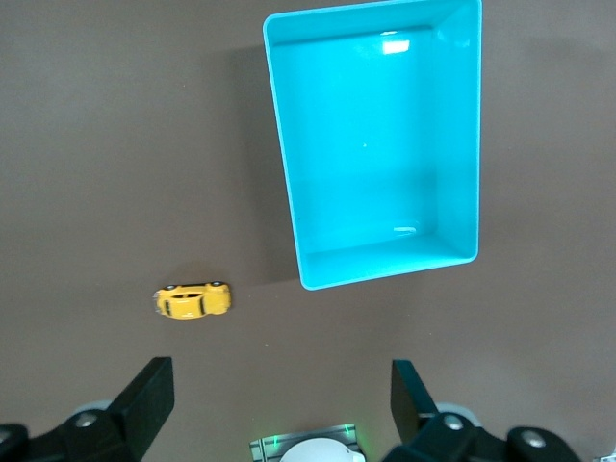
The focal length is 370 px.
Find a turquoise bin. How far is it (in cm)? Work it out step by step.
Position in the image: (375, 81)
Edges: (282, 153), (478, 130)
Size in pixels = √((478 − 282)² + (153 − 130)²) = 197 px
Real size ≈ 25.6 cm
Depth = focal length × real size / size in pixels = 370 × 25.6 / 197 = 48.1 cm
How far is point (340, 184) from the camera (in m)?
0.55
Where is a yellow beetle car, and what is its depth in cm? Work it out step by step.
Position in the image: (191, 300)
Edges: (156, 304), (230, 298)
Size in pixels = √((230 − 156)² + (304 − 298)²) = 74 px
Real size ≈ 10.8 cm
Depth = focal length × real size / size in pixels = 370 × 10.8 / 74 = 54.0 cm
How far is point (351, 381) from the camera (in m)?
0.66
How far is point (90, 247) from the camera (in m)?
0.53
